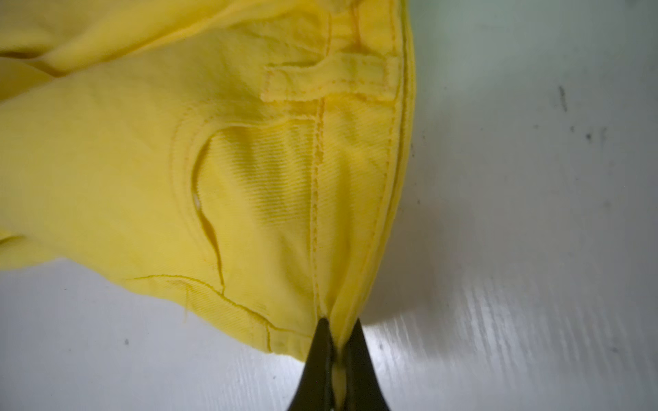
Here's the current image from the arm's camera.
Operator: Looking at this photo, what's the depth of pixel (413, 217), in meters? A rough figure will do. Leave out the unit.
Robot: 0.11
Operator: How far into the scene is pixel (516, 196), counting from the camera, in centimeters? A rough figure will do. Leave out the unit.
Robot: 10
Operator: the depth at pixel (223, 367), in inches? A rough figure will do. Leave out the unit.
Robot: 6
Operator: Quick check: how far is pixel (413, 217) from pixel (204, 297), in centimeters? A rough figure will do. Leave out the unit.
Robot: 13
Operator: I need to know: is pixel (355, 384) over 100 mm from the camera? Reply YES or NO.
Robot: NO
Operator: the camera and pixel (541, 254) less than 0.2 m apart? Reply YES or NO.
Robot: YES
